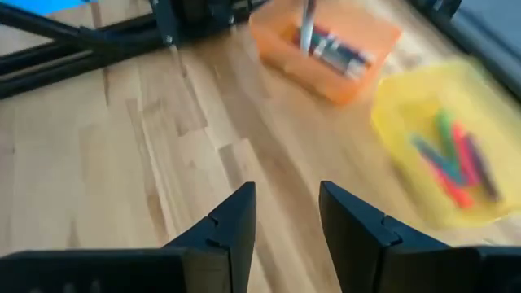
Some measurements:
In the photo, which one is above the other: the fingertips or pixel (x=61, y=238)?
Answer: the fingertips
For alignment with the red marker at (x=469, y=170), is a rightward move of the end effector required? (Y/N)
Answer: Y
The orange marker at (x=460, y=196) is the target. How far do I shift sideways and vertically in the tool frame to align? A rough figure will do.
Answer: 0.22 m right; 0.11 m down
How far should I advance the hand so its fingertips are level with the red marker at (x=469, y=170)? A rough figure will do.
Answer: around 0.19 m
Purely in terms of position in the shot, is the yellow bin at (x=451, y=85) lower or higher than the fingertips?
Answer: higher
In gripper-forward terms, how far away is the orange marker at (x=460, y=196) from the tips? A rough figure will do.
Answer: around 0.17 m
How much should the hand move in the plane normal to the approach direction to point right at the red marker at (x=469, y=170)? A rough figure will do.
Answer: 0.24 m right; 0.08 m down
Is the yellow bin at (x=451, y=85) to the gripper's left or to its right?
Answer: right
